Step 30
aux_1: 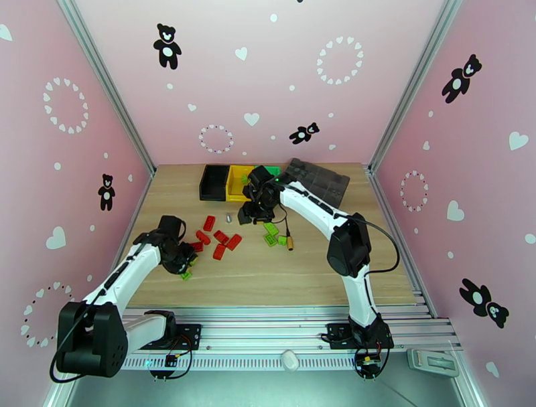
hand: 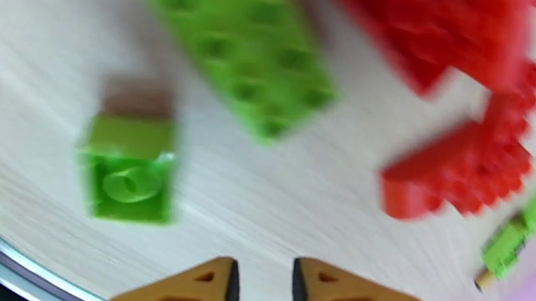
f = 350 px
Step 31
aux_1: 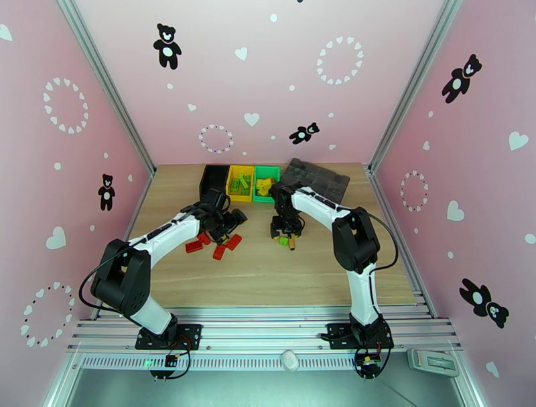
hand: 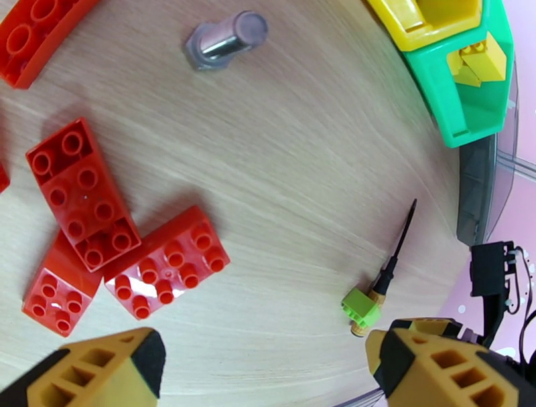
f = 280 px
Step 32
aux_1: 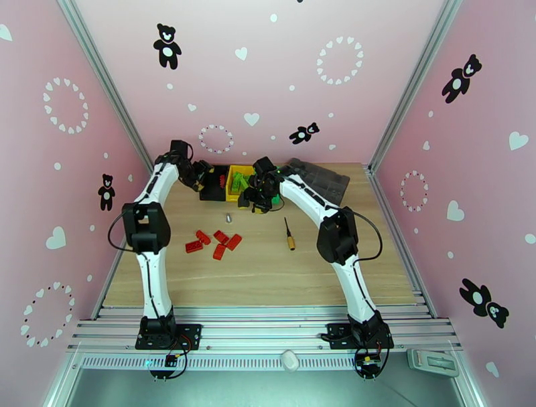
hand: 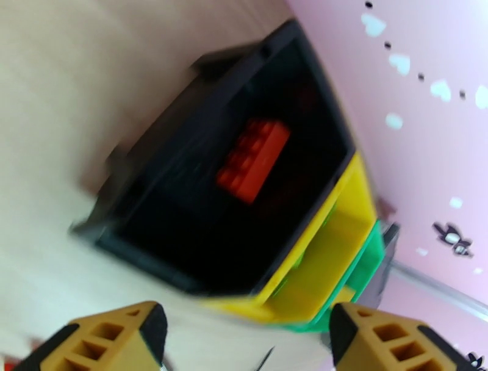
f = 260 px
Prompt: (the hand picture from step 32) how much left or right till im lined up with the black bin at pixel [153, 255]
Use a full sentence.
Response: With respect to the gripper tips, the lateral displacement of the black bin at pixel [153, 255] is 6.2 cm to the left.

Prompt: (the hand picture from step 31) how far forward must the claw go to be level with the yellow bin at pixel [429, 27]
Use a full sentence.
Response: For the fingertips to be even with the yellow bin at pixel [429, 27], the arm must advance 11.0 cm.

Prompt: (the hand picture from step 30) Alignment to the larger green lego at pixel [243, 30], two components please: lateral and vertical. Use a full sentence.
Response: To face the larger green lego at pixel [243, 30] head-on, the hand should translate 0.7 cm to the left and 5.8 cm up.

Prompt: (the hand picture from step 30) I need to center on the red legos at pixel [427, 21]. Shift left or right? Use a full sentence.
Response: Aligning the TCP with the red legos at pixel [427, 21] requires a shift to the right.

